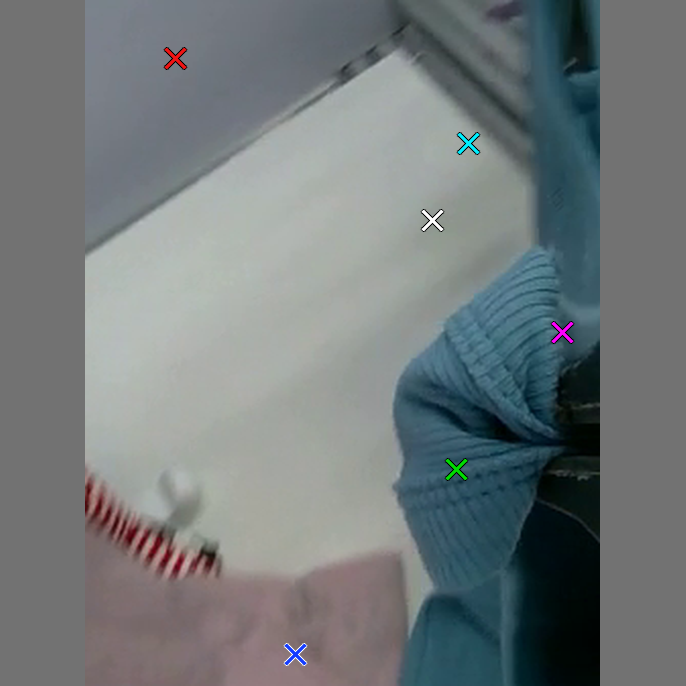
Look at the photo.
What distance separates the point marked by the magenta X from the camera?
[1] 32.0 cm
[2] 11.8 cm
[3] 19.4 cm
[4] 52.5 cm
2
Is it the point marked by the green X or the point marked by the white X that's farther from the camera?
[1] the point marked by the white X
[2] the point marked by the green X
1
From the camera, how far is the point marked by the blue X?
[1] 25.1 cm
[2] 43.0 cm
2
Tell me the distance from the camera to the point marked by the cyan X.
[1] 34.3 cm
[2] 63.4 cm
2
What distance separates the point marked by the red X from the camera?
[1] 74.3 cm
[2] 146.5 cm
1
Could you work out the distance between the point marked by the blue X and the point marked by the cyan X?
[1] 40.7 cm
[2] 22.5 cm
1
